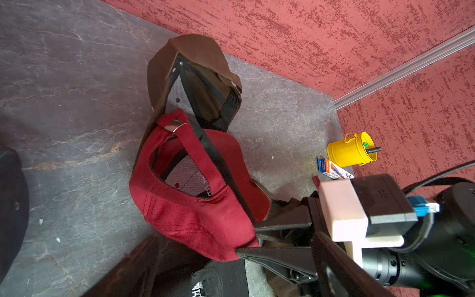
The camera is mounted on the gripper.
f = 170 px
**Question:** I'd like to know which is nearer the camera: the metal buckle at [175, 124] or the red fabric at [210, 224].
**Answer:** red fabric

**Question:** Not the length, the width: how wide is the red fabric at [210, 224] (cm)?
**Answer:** 9.4

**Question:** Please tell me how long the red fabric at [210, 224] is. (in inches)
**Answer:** 6.1

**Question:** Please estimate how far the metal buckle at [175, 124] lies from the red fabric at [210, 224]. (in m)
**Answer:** 0.108

